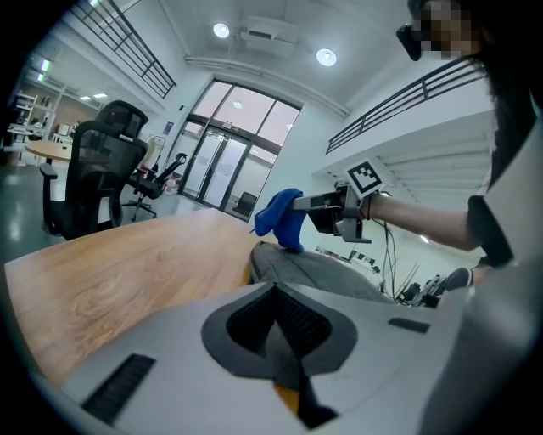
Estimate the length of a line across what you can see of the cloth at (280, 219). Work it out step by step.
Physical span ≈ 12.1 cm
Opposite edges: (278, 240), (283, 190)
Span in the image = √((283 - 278)² + (240 - 190)²) = 50 px
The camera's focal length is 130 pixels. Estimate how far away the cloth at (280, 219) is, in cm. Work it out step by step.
Distance from the camera = focal length × physical span / span in the image = 130 × 12.1 / 50 = 31.5 cm
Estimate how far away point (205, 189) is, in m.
3.876
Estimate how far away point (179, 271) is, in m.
0.238
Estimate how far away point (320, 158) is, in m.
3.671
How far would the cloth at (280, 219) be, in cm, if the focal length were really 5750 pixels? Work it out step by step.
Distance from the camera = focal length × physical span / span in the image = 5750 × 12.1 / 50 = 1391.5 cm
